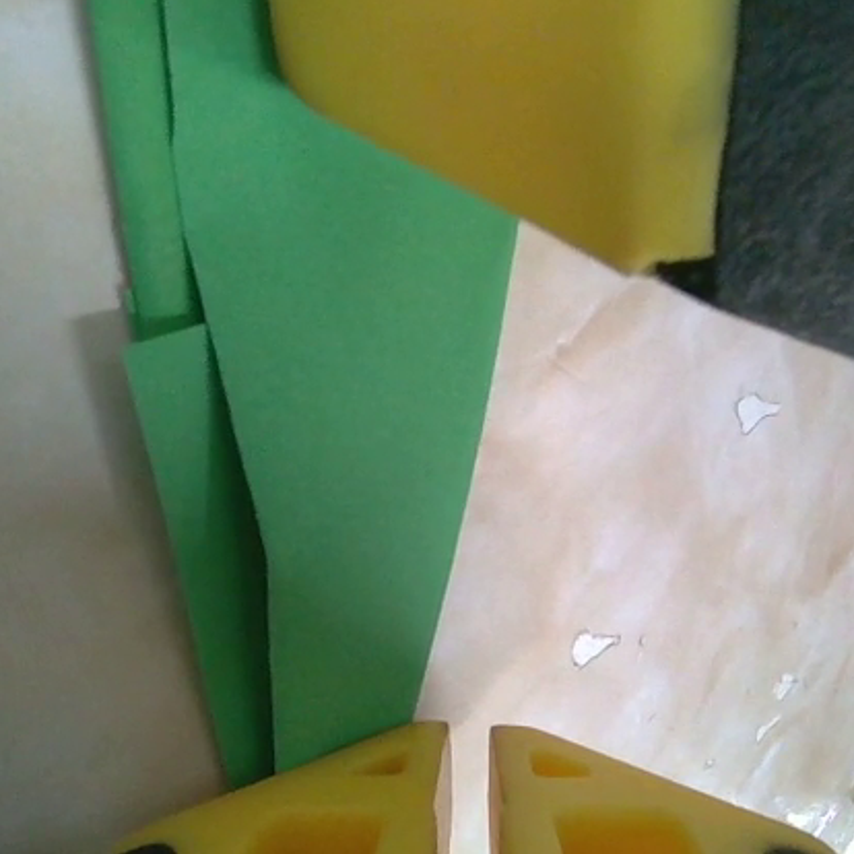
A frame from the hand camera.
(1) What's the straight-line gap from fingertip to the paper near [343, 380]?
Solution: Around 0.05 metres to the paper near [343, 380].
